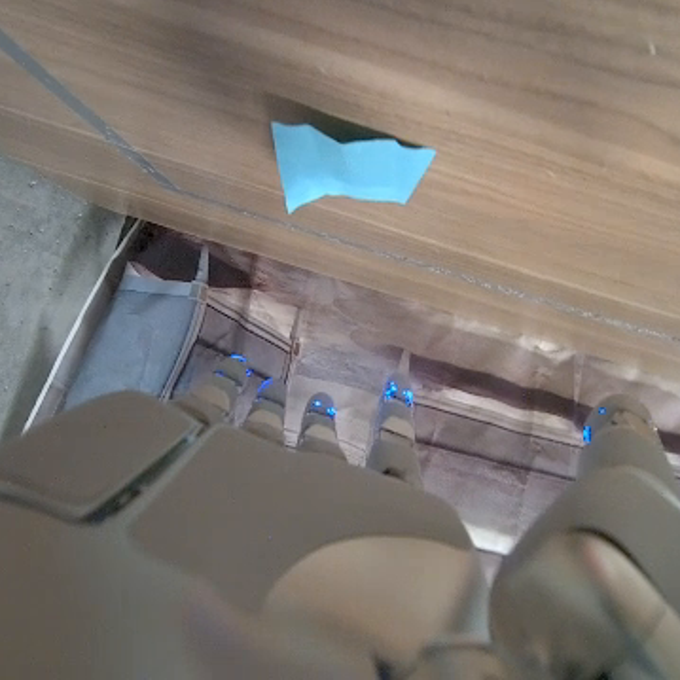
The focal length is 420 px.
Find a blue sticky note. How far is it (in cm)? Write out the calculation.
Position in the image: (347, 167)
Endpoints: (278, 168), (435, 154)
Apparent span = √((435 − 278)² + (168 − 154)²) = 158 px
Real span ≈ 8.2 cm
Distance from the camera = focal length × real span ÷ apparent span = 420 × 8.2 ÷ 158 = 21.8 cm
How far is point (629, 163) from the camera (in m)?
0.159
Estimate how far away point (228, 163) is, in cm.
28.7
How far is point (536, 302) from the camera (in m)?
0.425
